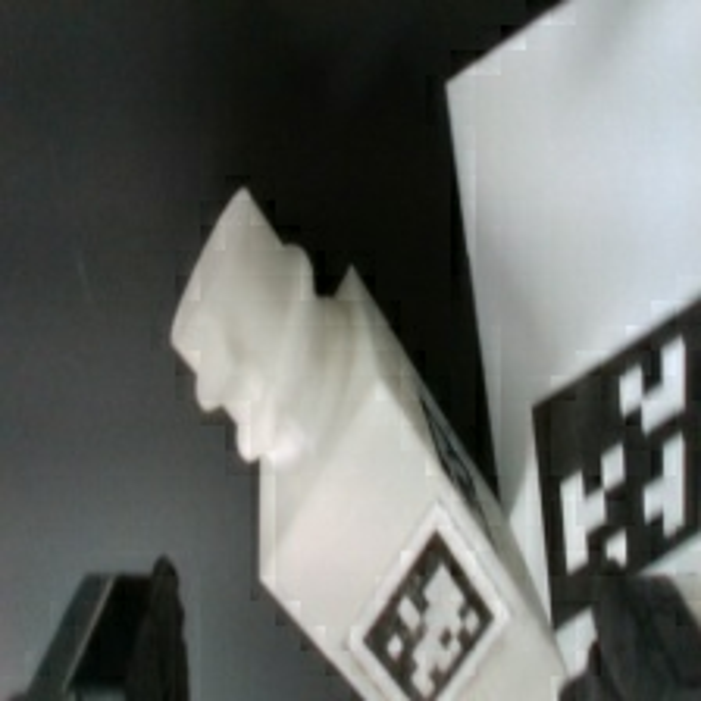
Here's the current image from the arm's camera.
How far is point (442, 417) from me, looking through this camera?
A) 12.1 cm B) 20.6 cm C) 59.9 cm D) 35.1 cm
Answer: A
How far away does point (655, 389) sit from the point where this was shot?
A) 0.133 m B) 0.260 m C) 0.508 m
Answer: A
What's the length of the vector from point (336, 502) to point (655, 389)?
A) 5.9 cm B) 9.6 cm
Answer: B
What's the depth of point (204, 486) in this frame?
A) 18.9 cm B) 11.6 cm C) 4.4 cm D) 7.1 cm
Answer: B
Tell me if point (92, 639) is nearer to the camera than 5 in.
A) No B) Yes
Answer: B
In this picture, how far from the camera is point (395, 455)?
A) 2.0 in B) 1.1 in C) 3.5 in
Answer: C
